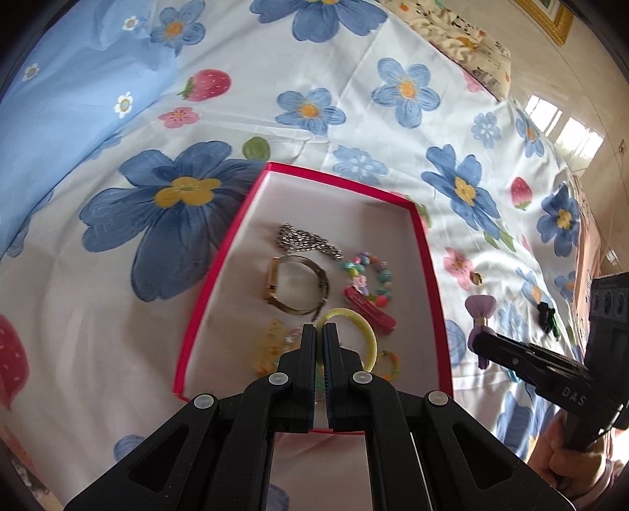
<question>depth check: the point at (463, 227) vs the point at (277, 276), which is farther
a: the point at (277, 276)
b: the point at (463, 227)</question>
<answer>b</answer>
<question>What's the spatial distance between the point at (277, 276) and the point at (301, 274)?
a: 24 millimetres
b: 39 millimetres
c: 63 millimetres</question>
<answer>a</answer>
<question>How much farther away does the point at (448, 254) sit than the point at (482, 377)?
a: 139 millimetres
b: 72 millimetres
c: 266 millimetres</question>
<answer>a</answer>
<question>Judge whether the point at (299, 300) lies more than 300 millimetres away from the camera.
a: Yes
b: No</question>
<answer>b</answer>
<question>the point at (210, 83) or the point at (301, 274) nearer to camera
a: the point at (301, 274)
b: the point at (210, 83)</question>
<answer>a</answer>
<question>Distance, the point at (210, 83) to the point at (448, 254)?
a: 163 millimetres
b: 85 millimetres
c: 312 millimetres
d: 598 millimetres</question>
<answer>d</answer>
